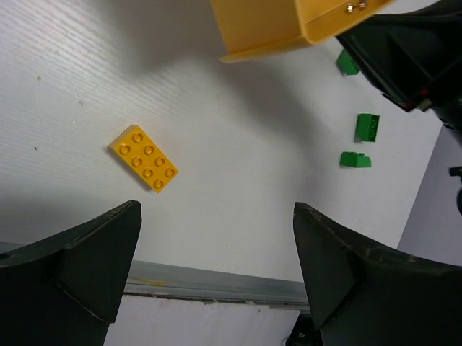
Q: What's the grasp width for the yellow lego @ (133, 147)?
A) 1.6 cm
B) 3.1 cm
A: B) 3.1 cm
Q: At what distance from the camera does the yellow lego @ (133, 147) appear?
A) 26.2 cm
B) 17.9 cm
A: A) 26.2 cm
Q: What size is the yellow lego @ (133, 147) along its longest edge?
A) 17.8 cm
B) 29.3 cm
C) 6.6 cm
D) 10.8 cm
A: C) 6.6 cm
